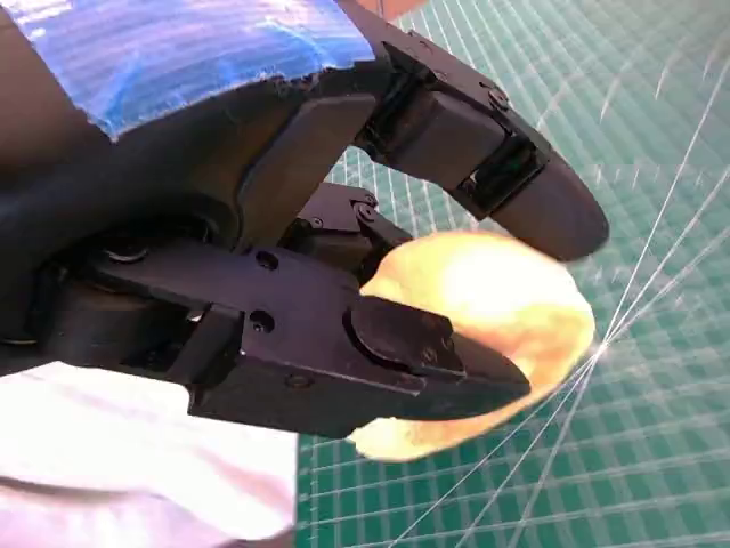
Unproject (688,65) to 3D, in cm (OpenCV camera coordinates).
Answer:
(14.8, -9.6, 20.2)

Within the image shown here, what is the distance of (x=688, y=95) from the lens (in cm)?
19.2

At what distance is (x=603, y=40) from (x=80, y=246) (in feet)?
0.905

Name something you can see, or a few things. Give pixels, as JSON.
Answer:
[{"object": "yellow bread", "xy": [485, 331]}]

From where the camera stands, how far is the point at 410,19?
364mm

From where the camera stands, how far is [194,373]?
0.229 ft

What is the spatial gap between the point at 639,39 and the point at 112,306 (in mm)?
274

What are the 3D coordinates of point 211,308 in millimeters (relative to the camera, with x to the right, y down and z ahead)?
(-21, 4, 62)

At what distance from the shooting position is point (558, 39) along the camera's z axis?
0.258m

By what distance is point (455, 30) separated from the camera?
0.319 meters

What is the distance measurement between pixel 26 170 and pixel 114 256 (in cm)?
1.3

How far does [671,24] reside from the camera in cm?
22.3

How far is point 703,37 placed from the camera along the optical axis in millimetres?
209

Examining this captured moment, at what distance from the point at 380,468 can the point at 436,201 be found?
131 mm

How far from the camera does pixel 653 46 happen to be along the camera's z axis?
8.67 inches
